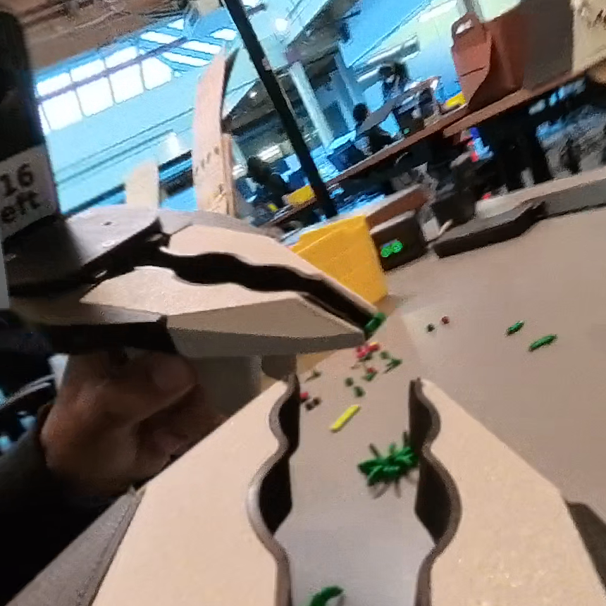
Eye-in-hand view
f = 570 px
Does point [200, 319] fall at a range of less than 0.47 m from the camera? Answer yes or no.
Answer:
yes
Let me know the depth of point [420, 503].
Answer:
0.105 m.
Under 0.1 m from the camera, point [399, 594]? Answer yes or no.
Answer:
no
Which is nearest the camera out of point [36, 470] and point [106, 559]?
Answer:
Point [106, 559] is in front.
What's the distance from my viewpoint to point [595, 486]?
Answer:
0.225 m, roughly.
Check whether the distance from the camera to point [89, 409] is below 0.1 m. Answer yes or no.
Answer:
no
